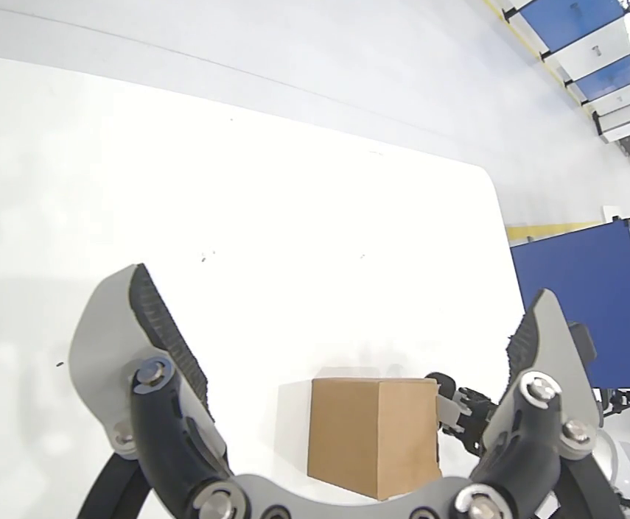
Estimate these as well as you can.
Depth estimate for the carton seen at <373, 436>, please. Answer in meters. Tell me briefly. Seen from the camera, the carton seen at <373, 436> lies at a depth of 0.249 m.
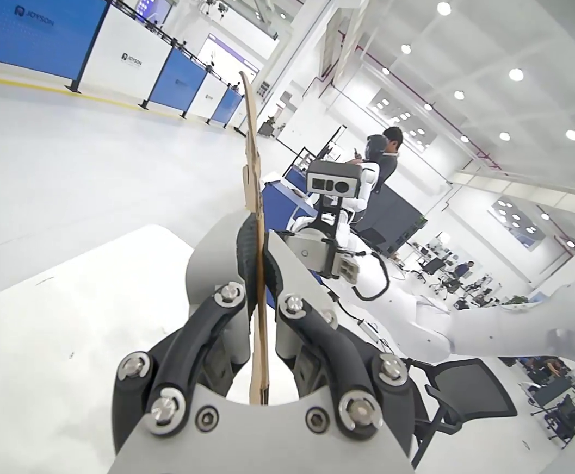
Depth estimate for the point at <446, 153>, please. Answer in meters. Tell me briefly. Seen from the camera, the point at <446, 153> lies at a depth of 7.173 m.
